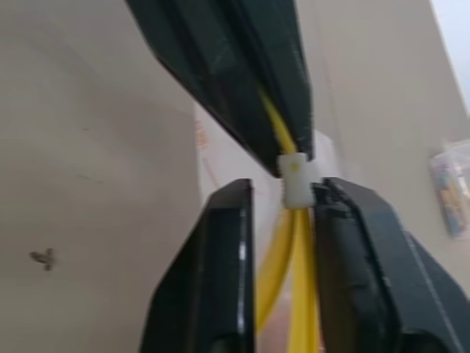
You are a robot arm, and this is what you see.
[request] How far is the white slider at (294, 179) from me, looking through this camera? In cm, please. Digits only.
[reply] 9.1
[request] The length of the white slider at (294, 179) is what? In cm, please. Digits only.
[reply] 1.1
